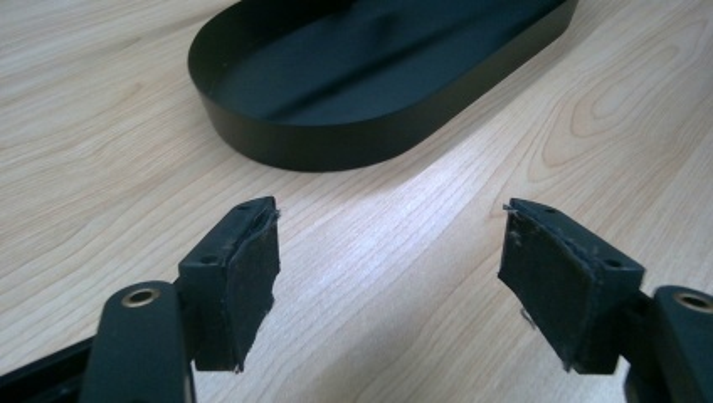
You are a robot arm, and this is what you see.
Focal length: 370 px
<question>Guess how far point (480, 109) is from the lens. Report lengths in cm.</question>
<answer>20.9</answer>
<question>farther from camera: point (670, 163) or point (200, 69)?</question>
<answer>point (200, 69)</answer>
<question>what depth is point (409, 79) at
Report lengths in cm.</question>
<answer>22.6</answer>
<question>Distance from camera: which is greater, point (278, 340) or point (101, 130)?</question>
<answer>point (101, 130)</answer>
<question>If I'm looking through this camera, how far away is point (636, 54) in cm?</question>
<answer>23.7</answer>
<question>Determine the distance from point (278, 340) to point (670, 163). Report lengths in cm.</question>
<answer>20.1</answer>
